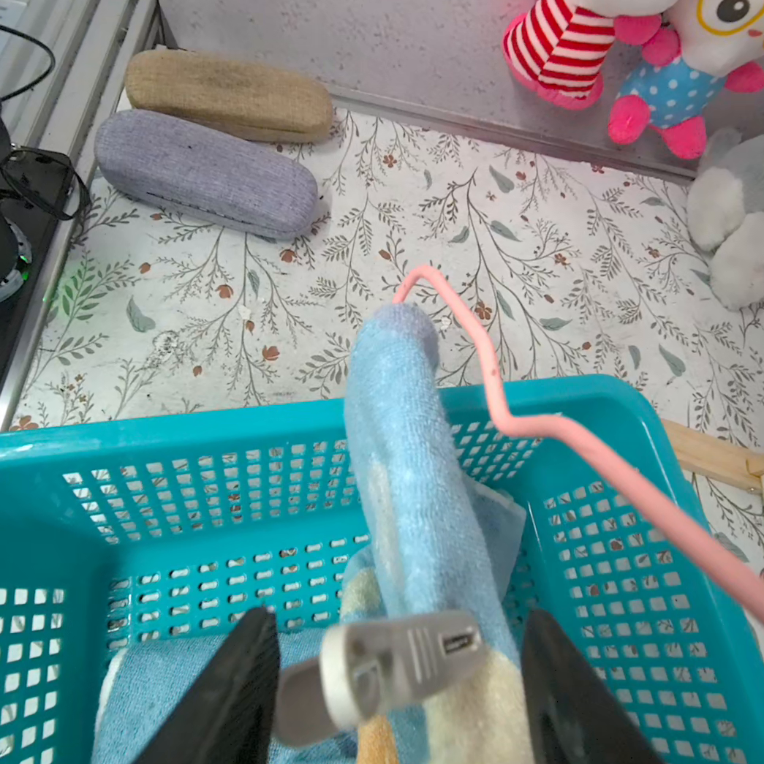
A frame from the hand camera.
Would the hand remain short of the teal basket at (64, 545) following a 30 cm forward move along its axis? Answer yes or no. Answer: No
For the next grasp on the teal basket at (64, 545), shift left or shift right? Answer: Left
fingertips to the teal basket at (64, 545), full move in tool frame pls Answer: Left: 16.9 cm, down: 9.9 cm, forward: 11.7 cm
